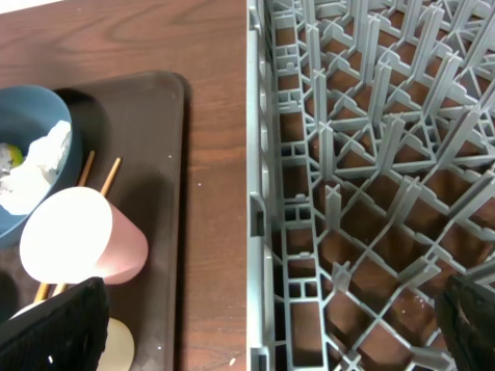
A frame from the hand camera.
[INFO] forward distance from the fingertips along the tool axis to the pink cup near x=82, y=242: 14.0 centimeters
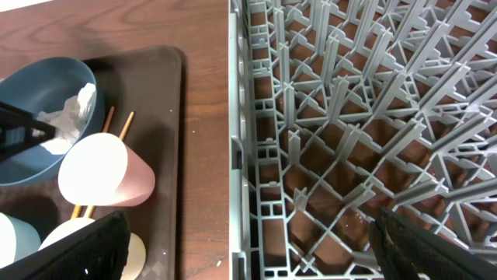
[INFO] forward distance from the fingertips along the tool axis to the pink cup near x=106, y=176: 14.1 centimeters
